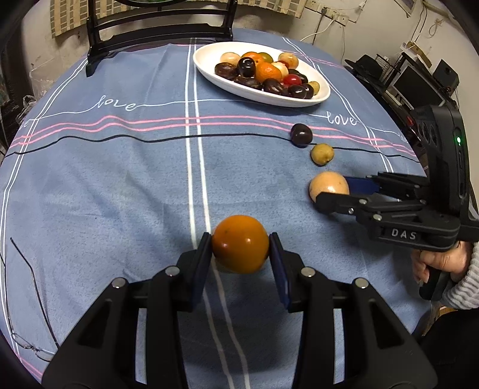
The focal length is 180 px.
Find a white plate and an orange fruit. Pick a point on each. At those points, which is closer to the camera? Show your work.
White plate: at (207, 56), depth ≈ 27.9 cm
Orange fruit: at (240, 241), depth ≈ 10.3 cm
Compare the depths: 10.3 < 27.9
Closer: orange fruit
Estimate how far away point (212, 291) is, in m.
0.125
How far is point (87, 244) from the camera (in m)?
0.117
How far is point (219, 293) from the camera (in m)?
0.125
